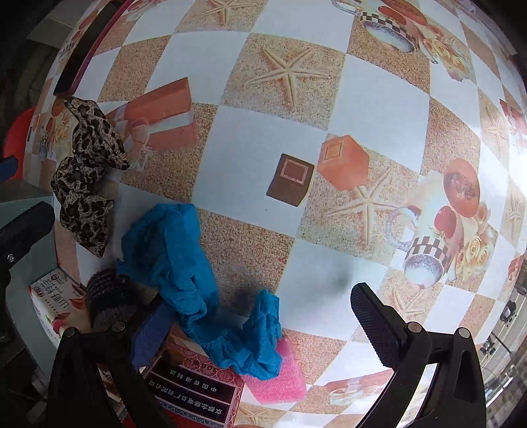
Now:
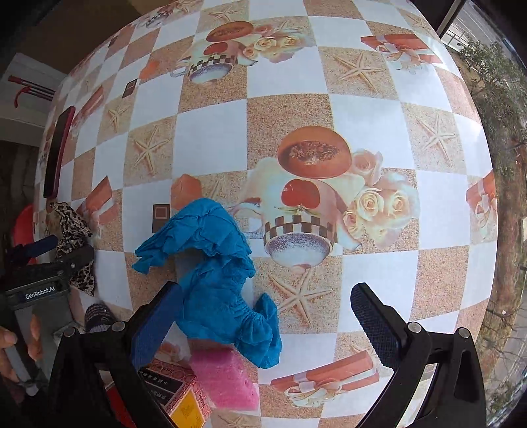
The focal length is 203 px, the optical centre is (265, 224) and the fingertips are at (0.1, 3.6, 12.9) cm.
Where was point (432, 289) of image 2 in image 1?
[466, 325]
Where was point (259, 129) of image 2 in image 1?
[436, 138]
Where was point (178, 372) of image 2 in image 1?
[223, 371]
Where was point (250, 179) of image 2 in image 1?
[420, 186]
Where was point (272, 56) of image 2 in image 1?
[448, 67]
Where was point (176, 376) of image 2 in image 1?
[223, 378]
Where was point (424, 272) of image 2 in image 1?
[470, 310]
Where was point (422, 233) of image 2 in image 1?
[482, 282]
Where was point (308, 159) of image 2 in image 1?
[459, 192]
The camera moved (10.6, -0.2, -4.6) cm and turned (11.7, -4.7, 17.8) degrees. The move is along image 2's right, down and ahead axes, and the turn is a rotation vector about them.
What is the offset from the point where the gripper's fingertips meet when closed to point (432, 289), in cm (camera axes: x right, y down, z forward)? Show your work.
In image 1: (466, 325)
Lens distortion: too large to triangulate
Depth ≈ 12.2 cm
Right of the camera ≈ 14.2 cm
Down from the camera ≈ 5.5 cm
Offset = (right, down, depth) − fingertips = (14.2, 5.5, 12.2) − (0.1, 3.6, 12.9) = (14.1, 1.9, -0.7) cm
Would the fingertips close on that exact spot? no
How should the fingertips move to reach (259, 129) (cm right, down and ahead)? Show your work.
In image 1: (436, 138)
Lens distortion: too large to triangulate
Depth ≈ 14.1 cm
Right of the camera ≈ -0.4 cm
Down from the camera ≈ -7.1 cm
Offset = (right, down, depth) − fingertips = (-0.4, -7.1, 14.1) − (0.1, 3.6, 12.9) = (-0.5, -10.7, 1.2) cm
Would the fingertips close on that exact spot? no
